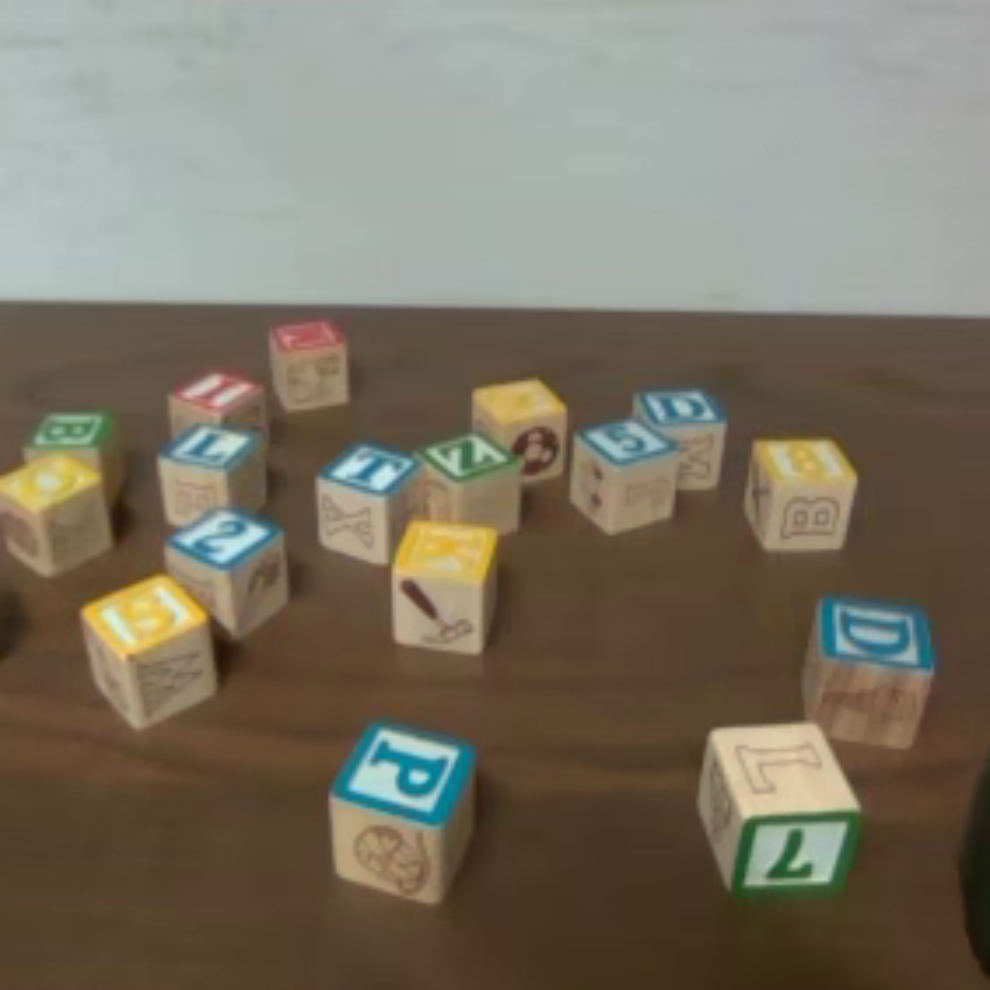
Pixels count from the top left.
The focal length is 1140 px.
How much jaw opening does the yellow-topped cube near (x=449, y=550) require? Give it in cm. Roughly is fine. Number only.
3
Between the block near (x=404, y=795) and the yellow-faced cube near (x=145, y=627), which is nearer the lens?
block
